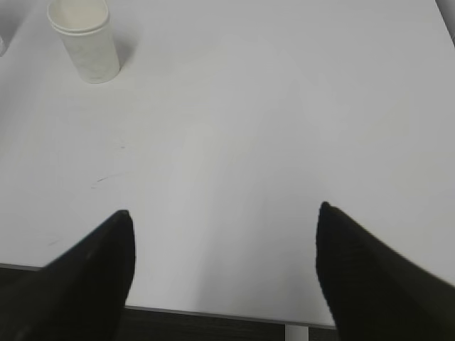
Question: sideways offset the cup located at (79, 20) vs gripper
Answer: Close to 17.2 centimetres to the left.

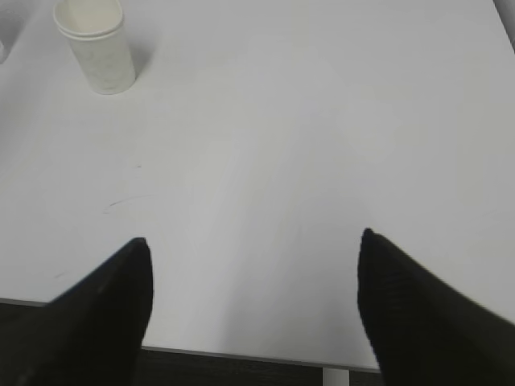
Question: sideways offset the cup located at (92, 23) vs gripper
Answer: Close to 17.0 centimetres to the left.

